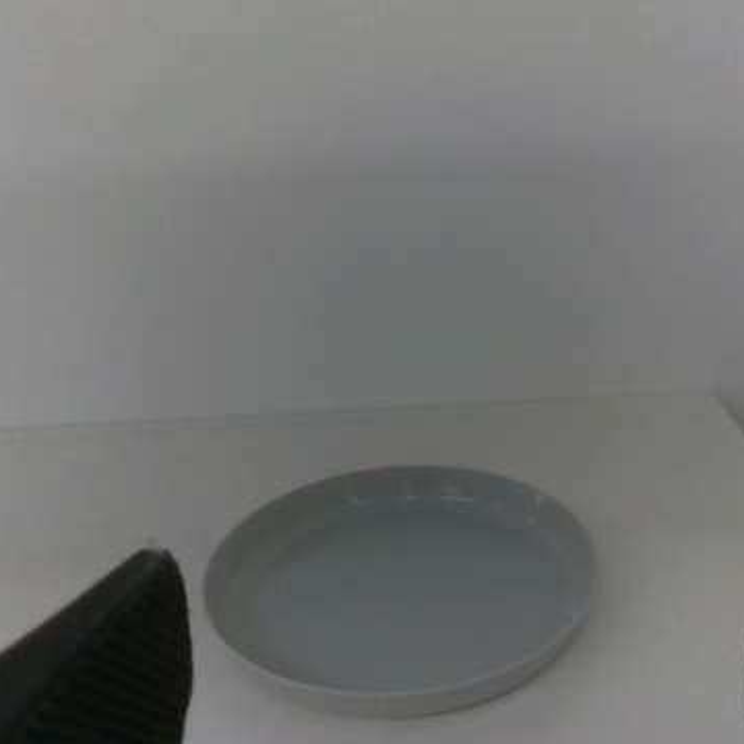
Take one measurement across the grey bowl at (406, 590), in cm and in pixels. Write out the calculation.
Real size ≈ 18.0 cm
Edges: (203, 591), (594, 591)
Size in the image = 594 − 203 = 391 px
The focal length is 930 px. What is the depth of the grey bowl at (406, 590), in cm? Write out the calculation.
Distance = focal length × real size / size in the image = 930 × 18.0 / 391 = 42.8 cm
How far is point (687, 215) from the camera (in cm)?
62.3
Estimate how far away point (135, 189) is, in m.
0.608
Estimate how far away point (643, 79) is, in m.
0.589
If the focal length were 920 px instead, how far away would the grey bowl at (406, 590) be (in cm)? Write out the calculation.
Distance = focal length × real size / size in the image = 920 × 18.0 / 391 = 42.4 cm
